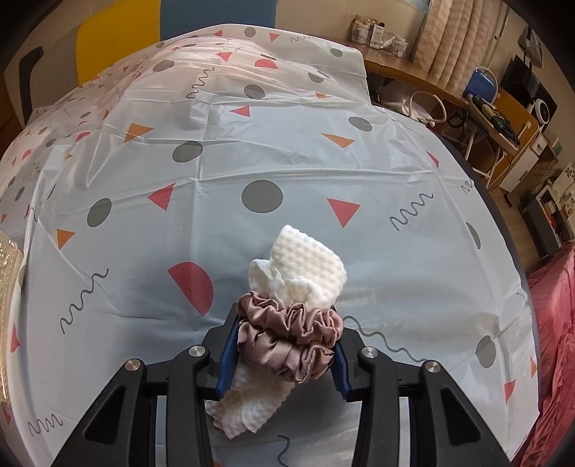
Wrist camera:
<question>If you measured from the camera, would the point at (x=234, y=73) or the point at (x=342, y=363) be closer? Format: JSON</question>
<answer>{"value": "point at (x=342, y=363)"}</answer>
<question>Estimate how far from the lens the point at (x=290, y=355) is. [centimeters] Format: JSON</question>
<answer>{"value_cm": 8.4}</answer>
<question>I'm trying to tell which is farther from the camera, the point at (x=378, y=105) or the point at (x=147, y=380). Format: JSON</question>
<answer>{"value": "point at (x=378, y=105)"}</answer>
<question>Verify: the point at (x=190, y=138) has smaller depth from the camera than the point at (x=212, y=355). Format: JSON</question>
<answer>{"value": false}</answer>
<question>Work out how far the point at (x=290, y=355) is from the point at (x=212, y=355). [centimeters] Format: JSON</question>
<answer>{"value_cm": 3.2}</answer>
